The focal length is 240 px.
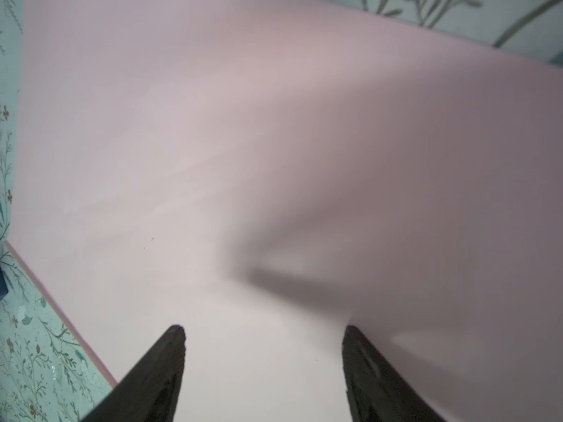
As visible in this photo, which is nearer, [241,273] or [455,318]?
[455,318]

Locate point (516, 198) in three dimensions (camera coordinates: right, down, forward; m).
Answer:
(0.071, -0.004, 0.078)

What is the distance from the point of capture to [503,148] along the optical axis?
7.7cm

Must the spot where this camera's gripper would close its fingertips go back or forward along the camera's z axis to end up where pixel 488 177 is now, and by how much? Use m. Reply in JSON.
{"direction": "back", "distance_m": 0.017}

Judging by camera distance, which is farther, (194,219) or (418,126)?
(194,219)

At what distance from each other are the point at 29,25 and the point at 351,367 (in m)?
0.301

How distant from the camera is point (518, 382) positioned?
0.084 metres

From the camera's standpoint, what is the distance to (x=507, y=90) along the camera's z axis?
2.95 inches

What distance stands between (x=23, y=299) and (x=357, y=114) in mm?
365

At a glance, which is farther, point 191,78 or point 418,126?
point 191,78

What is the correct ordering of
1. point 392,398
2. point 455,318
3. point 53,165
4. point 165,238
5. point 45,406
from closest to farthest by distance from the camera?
point 392,398 → point 455,318 → point 165,238 → point 53,165 → point 45,406

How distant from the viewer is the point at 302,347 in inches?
4.42

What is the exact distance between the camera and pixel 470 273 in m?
0.085

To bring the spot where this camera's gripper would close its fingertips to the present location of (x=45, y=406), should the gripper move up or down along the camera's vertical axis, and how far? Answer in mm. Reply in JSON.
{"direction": "down", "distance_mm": 156}

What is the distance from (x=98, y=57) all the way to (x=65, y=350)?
244mm

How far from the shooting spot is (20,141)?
19.4cm

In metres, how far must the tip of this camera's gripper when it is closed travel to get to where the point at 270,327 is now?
0.022

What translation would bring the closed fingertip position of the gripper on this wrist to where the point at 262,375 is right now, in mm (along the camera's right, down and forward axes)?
(-3, 30, 27)

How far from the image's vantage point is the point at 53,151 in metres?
0.172

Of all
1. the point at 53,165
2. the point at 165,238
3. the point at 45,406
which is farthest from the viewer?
the point at 45,406

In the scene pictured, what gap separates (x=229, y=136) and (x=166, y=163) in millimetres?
43

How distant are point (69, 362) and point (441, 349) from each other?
29.7 cm

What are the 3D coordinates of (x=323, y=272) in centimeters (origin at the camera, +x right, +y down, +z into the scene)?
(1.8, 2.4, 10.4)

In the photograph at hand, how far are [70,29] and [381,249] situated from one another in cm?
22.6

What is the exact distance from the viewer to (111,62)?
0.438ft

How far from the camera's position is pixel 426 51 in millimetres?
80

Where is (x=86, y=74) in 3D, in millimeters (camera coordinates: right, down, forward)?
(-129, -84, 144)
